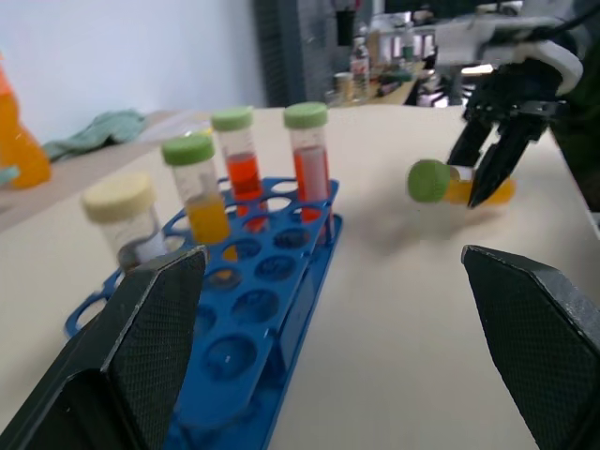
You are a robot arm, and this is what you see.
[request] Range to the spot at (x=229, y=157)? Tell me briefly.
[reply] Roughly 0.308 m.
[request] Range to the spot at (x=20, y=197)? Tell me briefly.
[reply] Roughly 0.569 m.
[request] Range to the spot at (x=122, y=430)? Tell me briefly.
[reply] Roughly 0.061 m.
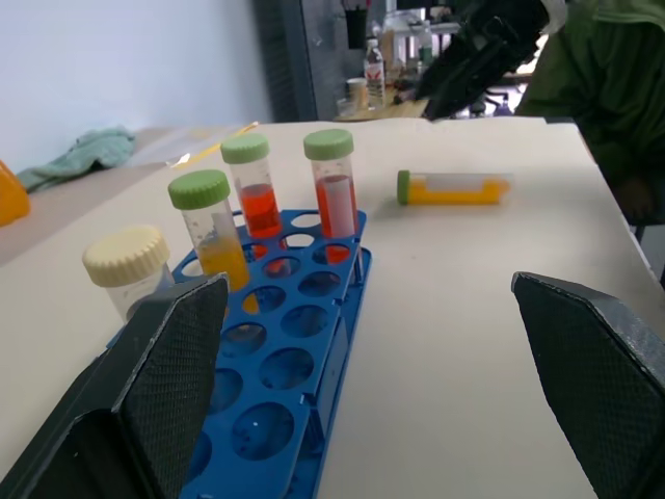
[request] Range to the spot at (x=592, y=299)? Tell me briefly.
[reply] Roughly 0.074 m.
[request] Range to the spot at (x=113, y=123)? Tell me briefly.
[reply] Roughly 0.861 m.
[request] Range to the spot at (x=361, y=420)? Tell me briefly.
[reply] Roughly 0.230 m.
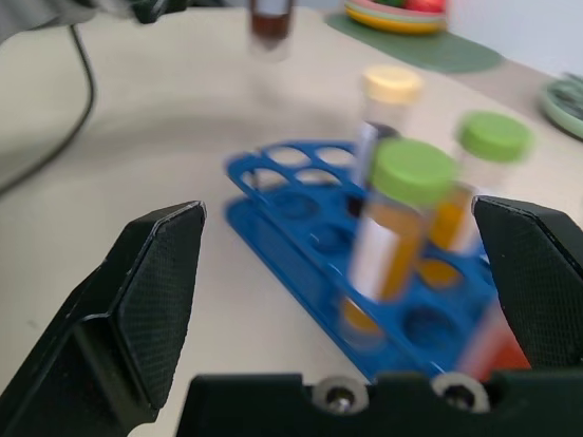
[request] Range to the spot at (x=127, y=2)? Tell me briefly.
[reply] Roughly 0.240 m.
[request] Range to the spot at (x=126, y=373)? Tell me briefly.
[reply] Roughly 0.067 m.
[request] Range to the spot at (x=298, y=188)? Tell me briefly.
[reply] Roughly 0.278 m.
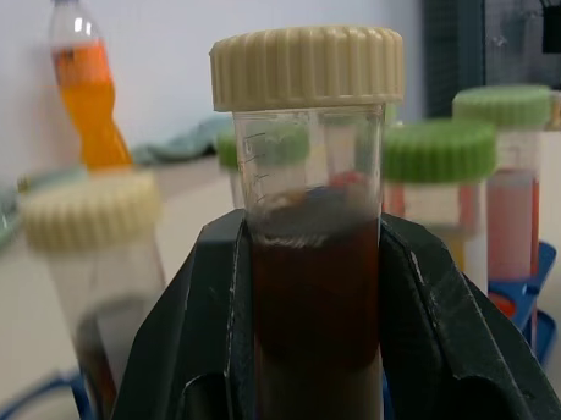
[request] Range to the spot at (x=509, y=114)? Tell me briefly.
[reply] Roughly 0.175 m.
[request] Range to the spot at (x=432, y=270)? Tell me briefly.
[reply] Roughly 0.073 m.
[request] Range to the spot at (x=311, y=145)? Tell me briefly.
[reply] Roughly 0.077 m.
